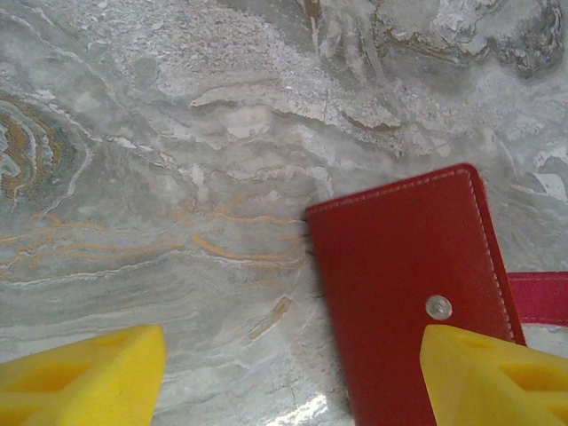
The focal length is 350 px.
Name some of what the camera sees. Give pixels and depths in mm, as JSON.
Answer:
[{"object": "metal snap stud", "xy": [437, 307], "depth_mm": 132}]

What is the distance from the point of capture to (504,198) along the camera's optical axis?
0.762 ft

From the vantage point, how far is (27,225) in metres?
0.13

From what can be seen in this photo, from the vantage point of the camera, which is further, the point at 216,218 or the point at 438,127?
the point at 438,127

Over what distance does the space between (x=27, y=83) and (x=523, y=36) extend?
13.08 inches

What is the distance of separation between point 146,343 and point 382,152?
15.8 cm

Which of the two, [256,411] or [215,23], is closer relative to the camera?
[256,411]

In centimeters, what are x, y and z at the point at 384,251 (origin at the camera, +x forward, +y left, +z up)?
(14.2, -3.9, -1.6)

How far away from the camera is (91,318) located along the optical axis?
0.13 metres

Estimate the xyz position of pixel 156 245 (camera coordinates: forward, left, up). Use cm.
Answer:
(14.3, 5.4, -1.3)

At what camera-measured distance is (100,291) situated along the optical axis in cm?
13.2

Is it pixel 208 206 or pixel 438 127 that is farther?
pixel 438 127

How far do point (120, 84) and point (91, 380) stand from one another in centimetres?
12.5

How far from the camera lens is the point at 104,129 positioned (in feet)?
0.47

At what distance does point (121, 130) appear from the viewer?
0.14m

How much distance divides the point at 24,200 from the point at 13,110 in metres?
0.04

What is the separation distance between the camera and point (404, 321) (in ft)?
0.46

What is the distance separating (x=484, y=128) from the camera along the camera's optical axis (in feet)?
0.77
